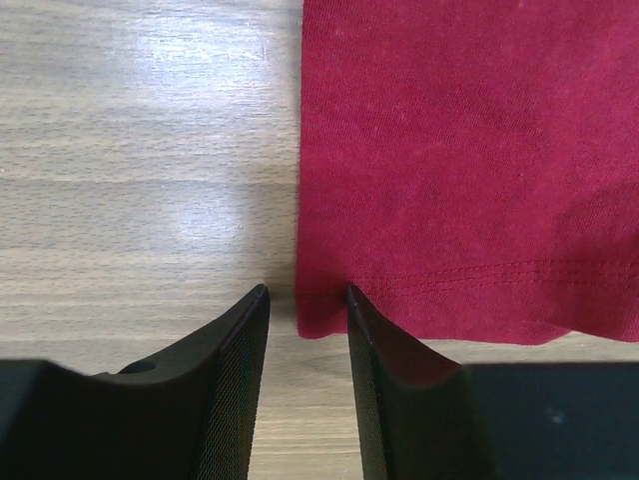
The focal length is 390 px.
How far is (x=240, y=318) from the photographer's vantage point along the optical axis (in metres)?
0.107

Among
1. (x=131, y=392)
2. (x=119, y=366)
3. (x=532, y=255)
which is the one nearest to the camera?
(x=131, y=392)

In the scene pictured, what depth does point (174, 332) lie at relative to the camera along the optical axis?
0.160 m

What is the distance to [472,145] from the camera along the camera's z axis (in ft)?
0.419

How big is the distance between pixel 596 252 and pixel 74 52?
0.614ft

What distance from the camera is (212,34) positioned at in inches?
4.58

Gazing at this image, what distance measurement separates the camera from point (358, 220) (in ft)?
0.458

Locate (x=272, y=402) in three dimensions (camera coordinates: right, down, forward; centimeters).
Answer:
(-2.3, 7.1, 17.6)

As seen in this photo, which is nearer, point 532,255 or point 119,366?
point 532,255

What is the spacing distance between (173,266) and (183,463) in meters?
0.094

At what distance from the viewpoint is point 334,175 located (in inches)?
5.23

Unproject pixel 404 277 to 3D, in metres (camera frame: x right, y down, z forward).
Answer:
(0.031, 0.012, 0.149)

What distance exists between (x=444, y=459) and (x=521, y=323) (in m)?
0.135

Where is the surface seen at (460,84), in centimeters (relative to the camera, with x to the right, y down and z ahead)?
(4.3, -4.9, 12.0)

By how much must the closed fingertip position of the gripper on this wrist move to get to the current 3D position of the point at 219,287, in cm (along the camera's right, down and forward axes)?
(-3.4, -0.2, 0.3)

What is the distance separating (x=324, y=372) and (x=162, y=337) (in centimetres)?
7.0

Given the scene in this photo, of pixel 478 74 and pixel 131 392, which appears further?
pixel 478 74

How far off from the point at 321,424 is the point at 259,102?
14.3 centimetres

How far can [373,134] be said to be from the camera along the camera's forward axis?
0.417 feet

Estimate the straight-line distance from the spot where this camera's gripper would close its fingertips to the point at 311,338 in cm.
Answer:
2.2

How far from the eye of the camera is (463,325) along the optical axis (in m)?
0.157

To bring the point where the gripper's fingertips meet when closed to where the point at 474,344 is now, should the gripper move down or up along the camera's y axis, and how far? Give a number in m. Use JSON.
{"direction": "down", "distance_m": 0.023}

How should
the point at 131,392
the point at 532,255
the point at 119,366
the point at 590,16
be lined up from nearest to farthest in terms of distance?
the point at 131,392 < the point at 590,16 < the point at 532,255 < the point at 119,366

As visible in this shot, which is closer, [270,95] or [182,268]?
[270,95]

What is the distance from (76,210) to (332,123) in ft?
0.315

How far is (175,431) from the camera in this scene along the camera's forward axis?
56 mm

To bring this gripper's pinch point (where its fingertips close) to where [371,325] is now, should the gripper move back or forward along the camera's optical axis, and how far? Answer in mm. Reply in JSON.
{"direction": "back", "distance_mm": 48}
